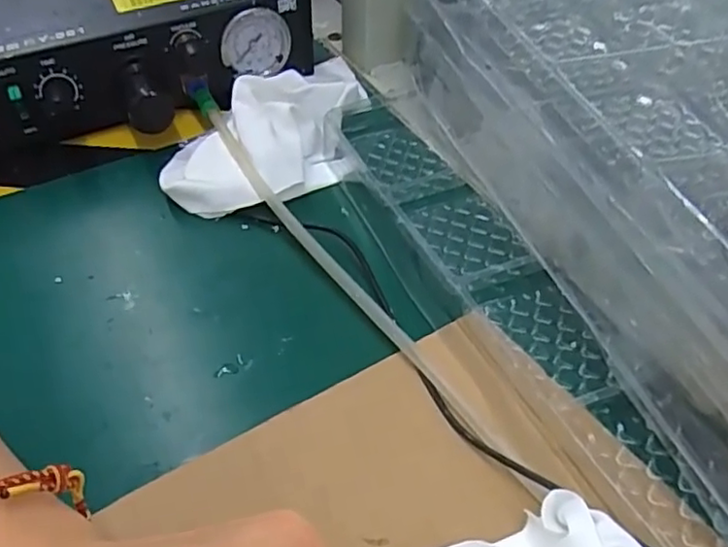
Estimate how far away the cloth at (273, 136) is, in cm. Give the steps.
Edge pixels: (160, 187), (364, 91)
Actual size ≈ 12.7 cm
Size in the image = √((364 − 160)² + (187 − 91)²) = 225 px
Focal length ≈ 630 px
Depth = focal length × actual size / size in the image = 630 × 12.7 / 225 = 35.6 cm
